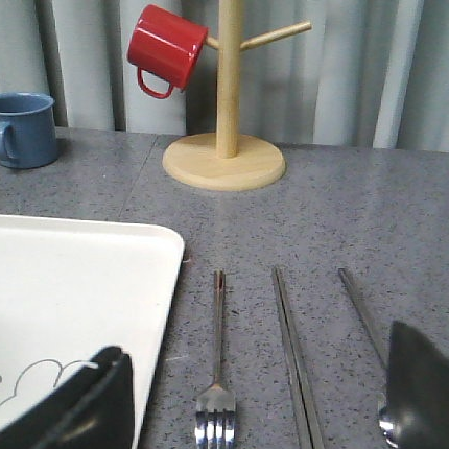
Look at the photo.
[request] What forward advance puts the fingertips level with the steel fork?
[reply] 7.0 inches along the approach axis.
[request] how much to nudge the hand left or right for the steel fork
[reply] 1.1 inches to the left or so.
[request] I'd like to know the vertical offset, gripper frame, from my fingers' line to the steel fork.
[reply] Shift 5.5 inches down to line up.
